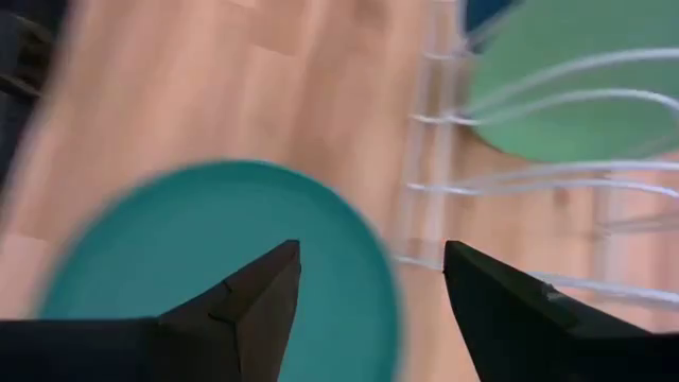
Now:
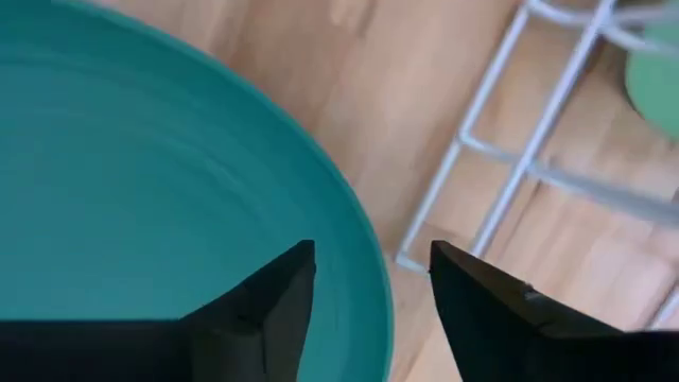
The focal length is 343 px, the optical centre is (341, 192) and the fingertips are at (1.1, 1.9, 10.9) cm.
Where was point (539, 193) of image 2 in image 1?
[465, 204]
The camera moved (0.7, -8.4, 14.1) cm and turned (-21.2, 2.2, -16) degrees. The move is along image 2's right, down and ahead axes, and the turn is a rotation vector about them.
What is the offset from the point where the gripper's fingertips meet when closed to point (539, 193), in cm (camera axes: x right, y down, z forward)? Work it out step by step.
Match in image 1: (465, 204)
Lens distortion: small
With the camera's turn undone = (465, 204) rotated by (21.2, -2.2, 16) degrees = (465, 109)
Parallax in y = 109 - 193 = -84 px
Pixels from centre = 109 - 192 = -83 px
Depth = (focal length · move down - pixels from centre · move ahead) / parallax = (343 · (-8.4) - (-83) · 14.1) / (-84) = (-2881.2 - (-1170.3)) / (-84) = -1710.9 / (-84) = 20.4 cm
Right of the camera = (x - centre x) · depth / focal length = (539 - 341) · 20.4 / 343 = 11.8 cm
Down from the camera = (y - centre y) · depth / focal length = (193 - 192) · 20.4 / 343 = 0.1 cm
Offset = (right, down, depth) - fingertips = (11.8, 0.1, 20.4) - (1.1, 1.9, 10.9) = (10.7, -1.8, 9.5) cm
If I closed now, would that point be between the fingertips? no
